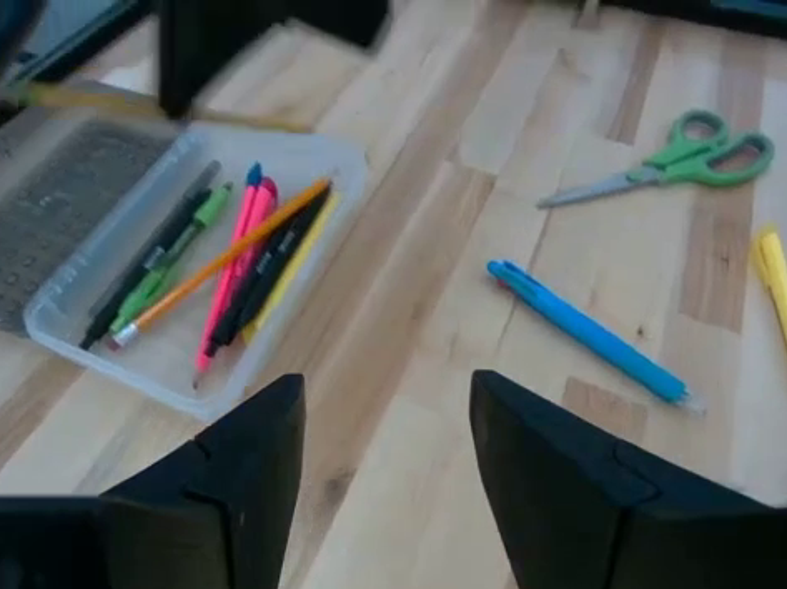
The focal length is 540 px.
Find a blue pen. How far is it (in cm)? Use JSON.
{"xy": [543, 300], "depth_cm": 33.7}
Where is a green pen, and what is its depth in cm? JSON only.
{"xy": [158, 280], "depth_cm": 35.1}
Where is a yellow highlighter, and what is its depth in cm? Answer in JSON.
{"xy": [767, 257], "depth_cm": 35.6}
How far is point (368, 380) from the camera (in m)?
0.320
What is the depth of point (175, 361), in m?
0.325
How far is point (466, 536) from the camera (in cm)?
26.9
